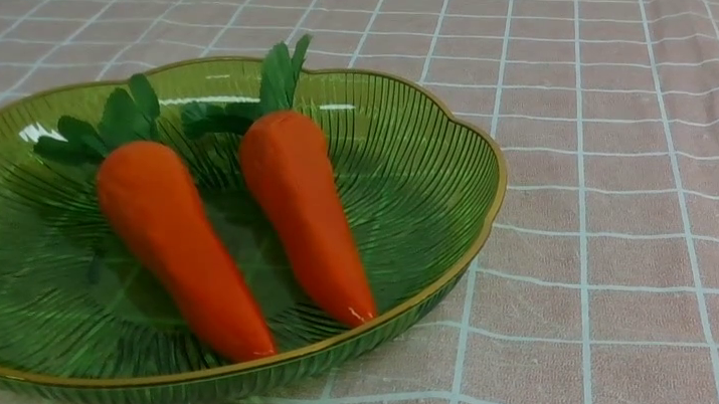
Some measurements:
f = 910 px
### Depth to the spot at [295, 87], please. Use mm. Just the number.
487

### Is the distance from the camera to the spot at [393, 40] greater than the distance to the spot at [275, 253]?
yes

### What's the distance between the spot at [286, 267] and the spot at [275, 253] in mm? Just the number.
13

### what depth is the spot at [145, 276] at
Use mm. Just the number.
408

